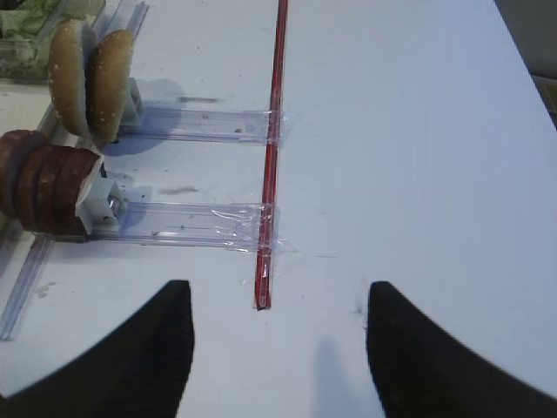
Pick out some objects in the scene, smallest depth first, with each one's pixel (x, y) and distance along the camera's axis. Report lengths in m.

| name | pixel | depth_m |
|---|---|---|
| brown burger patty | [16, 145] | 0.277 |
| brown burger patty | [26, 190] | 0.280 |
| brown burger patty | [68, 186] | 0.288 |
| brown burger patty | [54, 164] | 0.290 |
| red strip | [264, 265] | 0.316 |
| green lettuce | [23, 23] | 0.428 |

